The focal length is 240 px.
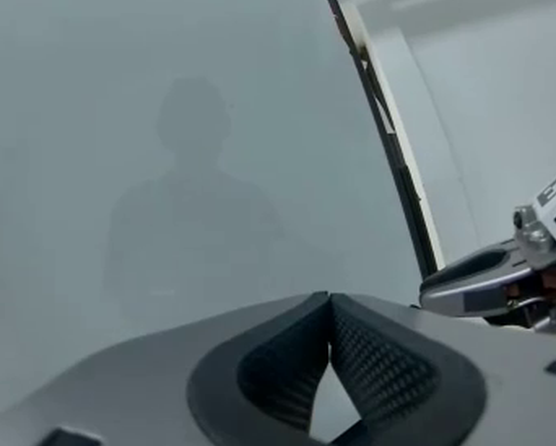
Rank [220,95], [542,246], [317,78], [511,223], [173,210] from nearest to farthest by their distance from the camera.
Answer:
[542,246], [173,210], [220,95], [317,78], [511,223]

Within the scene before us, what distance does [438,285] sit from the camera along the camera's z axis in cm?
19.9

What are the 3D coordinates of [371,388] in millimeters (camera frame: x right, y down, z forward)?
(32, 65, 84)

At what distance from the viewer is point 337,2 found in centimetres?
39.6

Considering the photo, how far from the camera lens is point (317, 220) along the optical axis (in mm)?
290

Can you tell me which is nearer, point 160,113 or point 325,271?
point 160,113

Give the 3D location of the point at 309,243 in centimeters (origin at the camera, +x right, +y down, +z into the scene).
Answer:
(3.5, 2.4, 28.1)

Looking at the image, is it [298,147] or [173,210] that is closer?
[173,210]

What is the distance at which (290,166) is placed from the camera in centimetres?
28.4

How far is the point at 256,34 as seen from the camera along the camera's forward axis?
0.941ft

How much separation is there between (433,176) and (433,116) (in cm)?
17.8

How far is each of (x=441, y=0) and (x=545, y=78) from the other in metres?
0.453

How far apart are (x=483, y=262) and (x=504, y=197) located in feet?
1.749

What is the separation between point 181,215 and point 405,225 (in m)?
0.323

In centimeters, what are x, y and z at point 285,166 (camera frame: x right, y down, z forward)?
(0.7, -6.5, 28.0)

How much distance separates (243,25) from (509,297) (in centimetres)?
43.5

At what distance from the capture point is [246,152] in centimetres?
26.1

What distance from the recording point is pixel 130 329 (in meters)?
0.196

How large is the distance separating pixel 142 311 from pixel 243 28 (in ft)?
1.156

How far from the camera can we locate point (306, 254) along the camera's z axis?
27.6cm

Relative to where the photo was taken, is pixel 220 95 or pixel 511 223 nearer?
pixel 220 95

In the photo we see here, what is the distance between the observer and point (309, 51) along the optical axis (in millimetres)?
329

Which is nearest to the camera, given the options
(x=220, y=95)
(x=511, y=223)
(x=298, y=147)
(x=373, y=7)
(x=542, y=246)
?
(x=542, y=246)
